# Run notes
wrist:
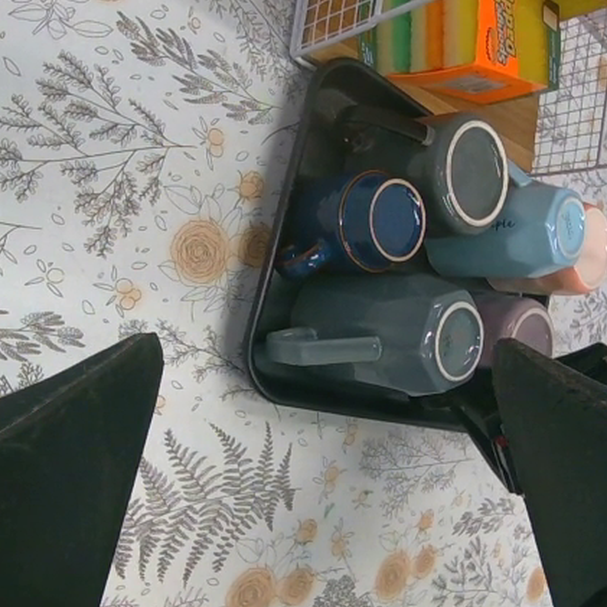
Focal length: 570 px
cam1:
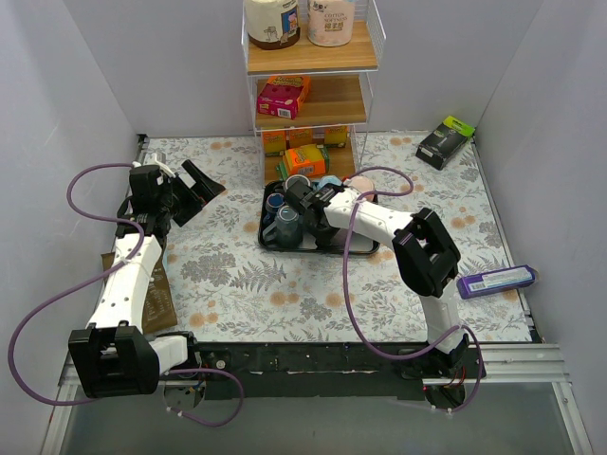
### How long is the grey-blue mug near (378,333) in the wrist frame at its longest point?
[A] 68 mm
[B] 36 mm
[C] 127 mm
[C]

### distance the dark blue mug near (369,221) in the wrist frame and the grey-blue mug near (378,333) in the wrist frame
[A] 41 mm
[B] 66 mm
[B]

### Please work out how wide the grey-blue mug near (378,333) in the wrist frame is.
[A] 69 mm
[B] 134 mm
[A]

